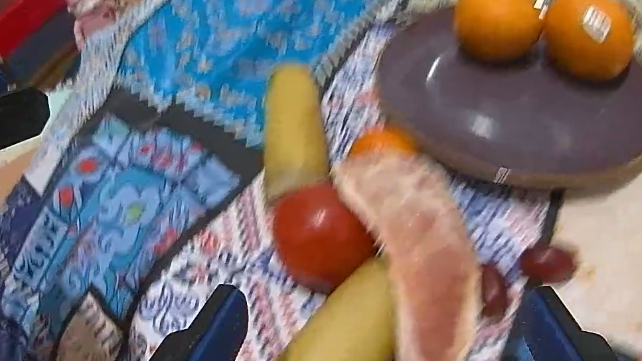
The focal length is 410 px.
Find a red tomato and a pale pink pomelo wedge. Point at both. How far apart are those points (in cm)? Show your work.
Red tomato: pixel (322, 237), depth ~ 17.2 cm
Pale pink pomelo wedge: pixel (428, 260), depth ~ 16.0 cm
Offset across the image ~ 4.4 cm
Depth offset = 17.2 - 16.0 = 1.2 cm
Total distance = sqrt(offset across the image**2 + depth offset**2) = sqrt(4.4**2 + 1.2**2) = 4.6 cm
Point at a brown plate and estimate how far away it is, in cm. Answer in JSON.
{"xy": [528, 141], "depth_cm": 22.9}
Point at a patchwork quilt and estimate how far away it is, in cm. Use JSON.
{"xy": [236, 28], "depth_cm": 31.9}
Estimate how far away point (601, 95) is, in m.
0.25
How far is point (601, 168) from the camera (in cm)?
19.4
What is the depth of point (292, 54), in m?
0.31
